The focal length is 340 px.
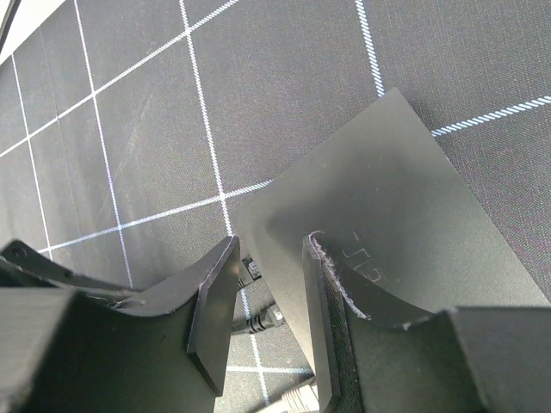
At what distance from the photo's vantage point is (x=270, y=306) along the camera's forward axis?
194 millimetres

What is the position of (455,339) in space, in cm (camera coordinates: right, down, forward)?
(1.8, 1.3, 3.4)

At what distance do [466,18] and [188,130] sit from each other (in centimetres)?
15.9

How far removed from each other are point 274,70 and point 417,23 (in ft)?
0.241

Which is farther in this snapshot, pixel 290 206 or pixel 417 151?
pixel 290 206

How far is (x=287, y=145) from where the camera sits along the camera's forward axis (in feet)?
0.602

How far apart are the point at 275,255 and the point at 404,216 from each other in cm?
6.2

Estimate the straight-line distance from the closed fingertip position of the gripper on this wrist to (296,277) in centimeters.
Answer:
2.2

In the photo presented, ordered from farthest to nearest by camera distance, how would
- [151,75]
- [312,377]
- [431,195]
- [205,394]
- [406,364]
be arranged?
[151,75], [312,377], [431,195], [205,394], [406,364]

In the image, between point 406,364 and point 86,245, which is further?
point 86,245

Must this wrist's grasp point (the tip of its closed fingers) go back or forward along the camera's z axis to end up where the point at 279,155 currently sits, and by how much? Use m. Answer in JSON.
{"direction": "forward", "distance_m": 0.037}

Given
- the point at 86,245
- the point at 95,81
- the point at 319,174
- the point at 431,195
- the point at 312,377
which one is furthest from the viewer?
the point at 86,245

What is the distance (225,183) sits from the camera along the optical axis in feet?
0.677

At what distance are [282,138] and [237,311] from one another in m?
0.109

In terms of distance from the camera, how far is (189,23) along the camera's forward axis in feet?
0.688

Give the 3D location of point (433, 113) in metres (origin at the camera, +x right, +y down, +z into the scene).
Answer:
(0.069, -0.041, 0.148)

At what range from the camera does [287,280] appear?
16.2cm

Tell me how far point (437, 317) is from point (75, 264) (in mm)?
322

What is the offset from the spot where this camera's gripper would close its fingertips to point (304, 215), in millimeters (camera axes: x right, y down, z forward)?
(15, -14, 6)

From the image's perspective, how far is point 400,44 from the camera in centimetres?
15.2

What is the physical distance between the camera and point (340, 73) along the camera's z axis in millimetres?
166

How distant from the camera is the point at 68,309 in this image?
0.035 m

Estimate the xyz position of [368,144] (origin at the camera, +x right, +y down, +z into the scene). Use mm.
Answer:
(38, -25, 140)

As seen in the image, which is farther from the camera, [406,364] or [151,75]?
[151,75]

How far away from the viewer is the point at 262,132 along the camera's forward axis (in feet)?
0.625

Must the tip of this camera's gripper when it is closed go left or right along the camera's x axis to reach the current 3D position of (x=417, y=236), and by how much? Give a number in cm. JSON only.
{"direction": "right", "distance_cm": 5.8}

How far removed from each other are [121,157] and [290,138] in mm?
141
